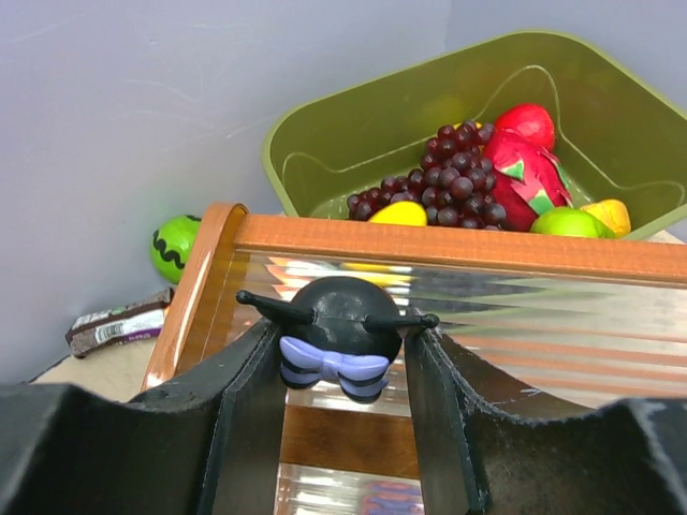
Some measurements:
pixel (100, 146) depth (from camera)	38.9 centimeters
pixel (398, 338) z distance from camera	12.7 centimeters
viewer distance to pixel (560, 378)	15.9 centimeters
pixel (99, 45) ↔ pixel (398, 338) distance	36.1 centimeters
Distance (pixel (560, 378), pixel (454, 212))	26.2 centimeters
